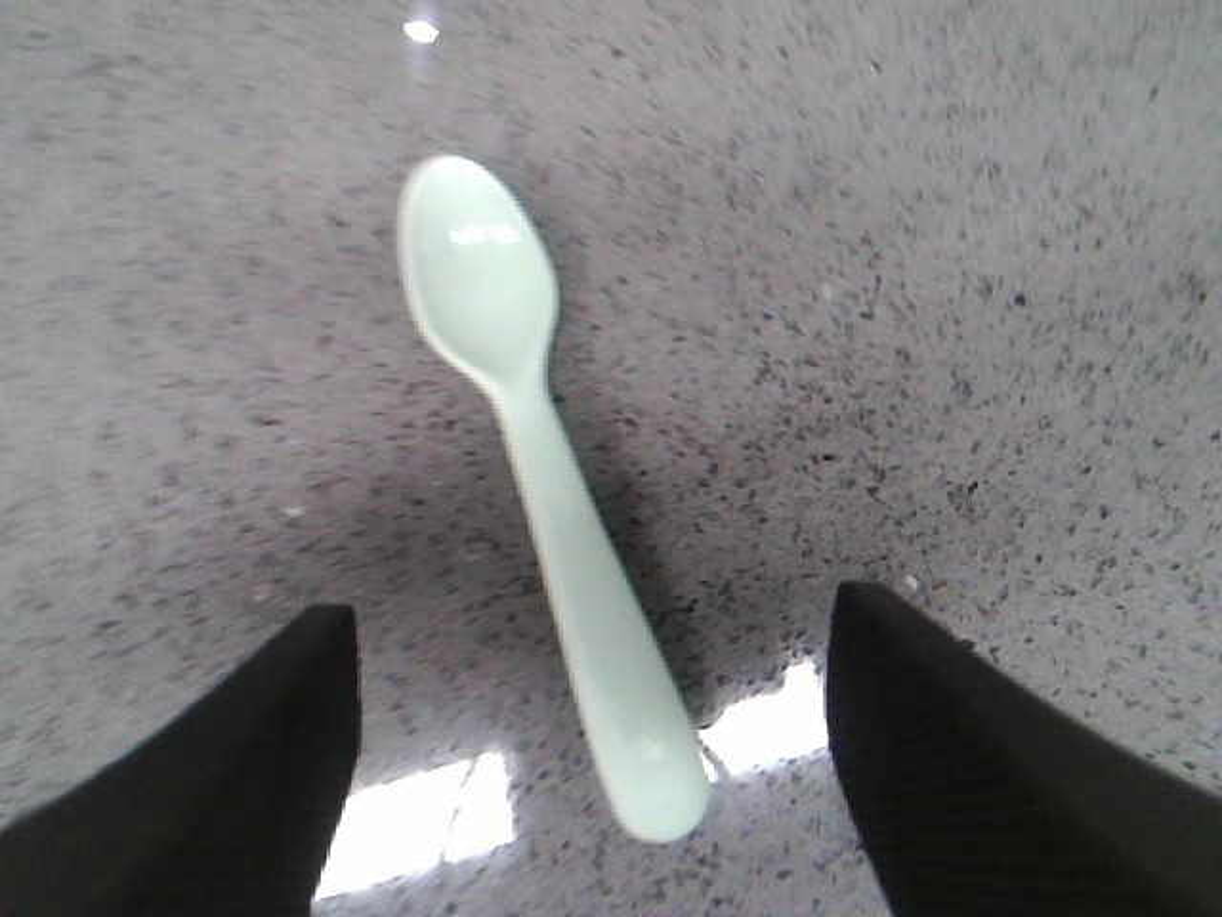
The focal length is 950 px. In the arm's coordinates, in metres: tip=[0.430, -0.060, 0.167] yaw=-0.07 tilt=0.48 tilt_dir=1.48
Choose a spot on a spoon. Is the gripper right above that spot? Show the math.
Spoon: at (545, 490)
Where the gripper would land: (575, 592)
Offset right in the picture ≈ -0.007 m
Offset up in the picture ≈ 0.024 m
Picture right, in the arm's axes = (cos(yaw), sin(yaw)) = (cos(-0.07), sin(-0.07)) = (0.998, -0.070)
Picture up, in the arm's axes = (-sin(yaw), cos(yaw)) = (0.070, 0.998)
Move = offset right × picture right + offset up × picture up = -0.007 × (0.998, -0.070) + 0.024 × (0.070, 0.998) = (-0.005, 0.024) m
Target = tip + move = (0.430, -0.060) + (-0.005, 0.024) = (0.425, -0.036) m
Length of the move = √((-0.005)² + 0.024²) = 0.025 m
Lined up (within 0.02 m)? 0.025 ≥ 0.02, so no
